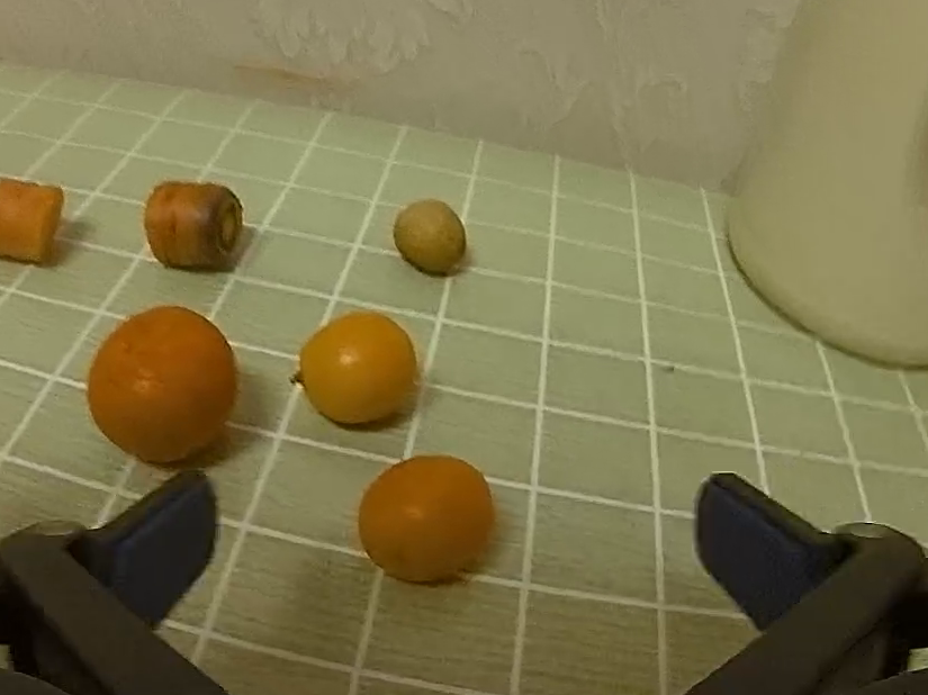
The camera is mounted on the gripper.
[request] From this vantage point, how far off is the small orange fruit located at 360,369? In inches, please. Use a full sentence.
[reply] Relative to the camera, the small orange fruit located at 360,369 sits at a depth of 9.4 in.
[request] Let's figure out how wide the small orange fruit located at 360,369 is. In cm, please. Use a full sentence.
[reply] A gripper closing on the small orange fruit located at 360,369 needs an opening of about 3.4 cm.
